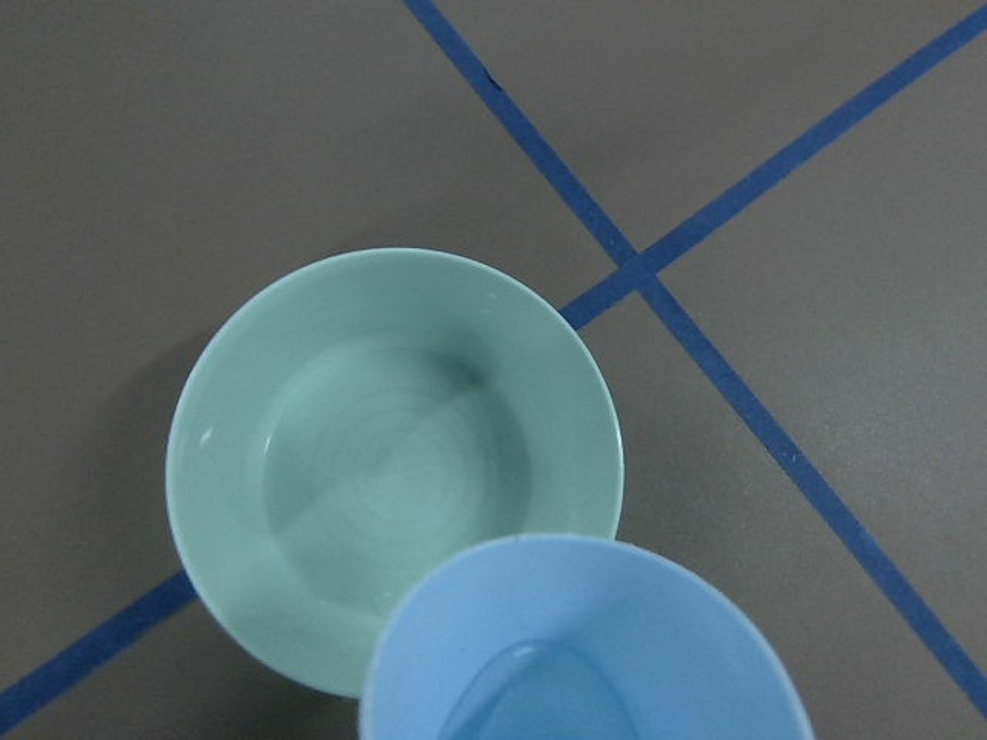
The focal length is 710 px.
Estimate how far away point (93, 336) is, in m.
0.23
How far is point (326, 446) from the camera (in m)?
0.23
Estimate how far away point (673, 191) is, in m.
0.28
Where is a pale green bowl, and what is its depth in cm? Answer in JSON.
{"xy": [395, 409], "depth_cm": 23.3}
